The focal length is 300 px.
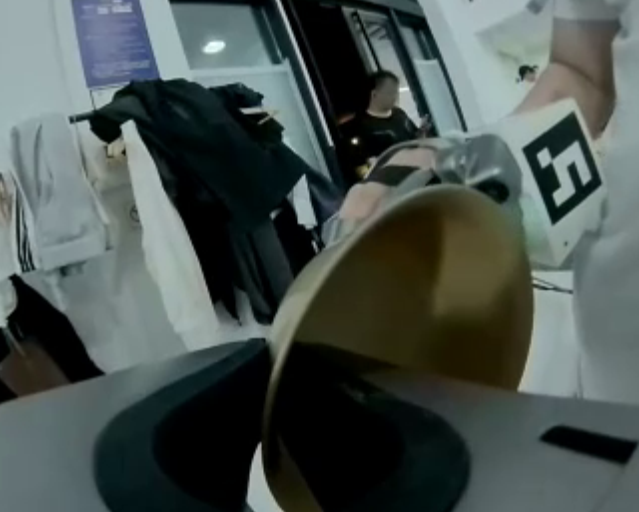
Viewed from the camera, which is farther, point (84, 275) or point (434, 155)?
point (84, 275)

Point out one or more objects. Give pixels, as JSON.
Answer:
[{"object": "tan bowl", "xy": [400, 311]}]

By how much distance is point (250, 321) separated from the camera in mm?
1177

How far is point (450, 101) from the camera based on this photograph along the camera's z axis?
351.3 centimetres

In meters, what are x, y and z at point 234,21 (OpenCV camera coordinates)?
(-0.538, -1.606, 1.615)

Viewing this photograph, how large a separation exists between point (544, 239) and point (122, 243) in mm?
1120

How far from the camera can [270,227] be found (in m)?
0.921

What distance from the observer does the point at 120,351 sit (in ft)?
3.060

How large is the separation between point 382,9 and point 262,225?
312.2 cm

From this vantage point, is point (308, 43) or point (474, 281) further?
point (308, 43)

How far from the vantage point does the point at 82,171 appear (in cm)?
61.2

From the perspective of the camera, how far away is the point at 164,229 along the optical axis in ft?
2.202

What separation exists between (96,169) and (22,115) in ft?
1.131

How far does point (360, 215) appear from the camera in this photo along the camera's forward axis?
0.173m

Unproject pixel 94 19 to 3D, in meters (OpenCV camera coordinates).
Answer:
(-0.856, -0.904, 0.733)

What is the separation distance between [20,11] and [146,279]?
1.170 meters

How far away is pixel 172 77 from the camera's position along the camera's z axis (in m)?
0.977

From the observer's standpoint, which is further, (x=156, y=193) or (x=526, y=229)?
(x=156, y=193)
